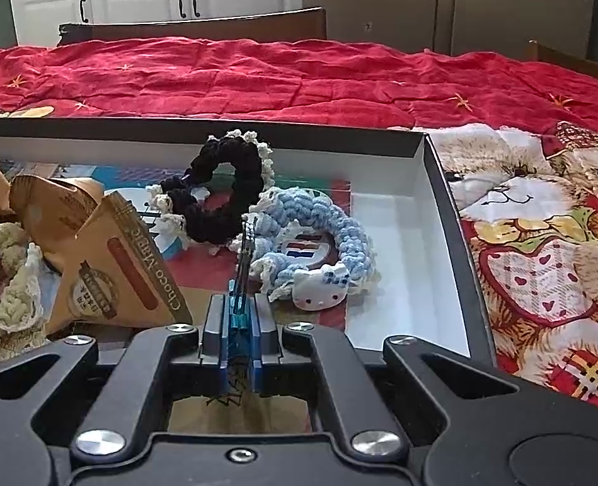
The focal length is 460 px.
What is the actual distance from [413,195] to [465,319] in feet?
0.374

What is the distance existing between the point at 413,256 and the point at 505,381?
5.82 inches

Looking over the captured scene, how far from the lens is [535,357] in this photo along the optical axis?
0.177 m

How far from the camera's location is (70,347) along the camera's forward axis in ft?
0.265

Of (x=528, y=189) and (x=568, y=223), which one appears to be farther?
(x=528, y=189)

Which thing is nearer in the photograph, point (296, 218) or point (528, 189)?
point (296, 218)

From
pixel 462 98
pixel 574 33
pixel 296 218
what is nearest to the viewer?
pixel 296 218

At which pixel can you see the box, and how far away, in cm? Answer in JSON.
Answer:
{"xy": [438, 174], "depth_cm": 21.9}

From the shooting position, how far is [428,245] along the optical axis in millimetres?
221

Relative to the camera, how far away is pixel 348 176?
26.3cm

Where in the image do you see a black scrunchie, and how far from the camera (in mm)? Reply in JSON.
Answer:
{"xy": [217, 185], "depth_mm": 249}

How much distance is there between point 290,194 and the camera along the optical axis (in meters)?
0.217

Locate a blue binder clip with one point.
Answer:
(242, 300)

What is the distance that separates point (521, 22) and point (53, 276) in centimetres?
139.3

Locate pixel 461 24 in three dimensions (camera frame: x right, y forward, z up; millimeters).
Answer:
(485, 1191, 606)

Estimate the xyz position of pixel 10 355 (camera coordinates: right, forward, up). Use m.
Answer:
(-0.113, 0.159, -0.048)

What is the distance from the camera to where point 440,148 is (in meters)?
0.317

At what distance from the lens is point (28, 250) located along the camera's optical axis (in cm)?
18.6

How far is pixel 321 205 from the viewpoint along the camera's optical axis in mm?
217

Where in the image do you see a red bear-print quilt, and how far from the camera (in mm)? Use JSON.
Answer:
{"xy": [590, 237], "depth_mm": 239}

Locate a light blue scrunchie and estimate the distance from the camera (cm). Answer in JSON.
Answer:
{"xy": [343, 230], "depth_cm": 21.1}
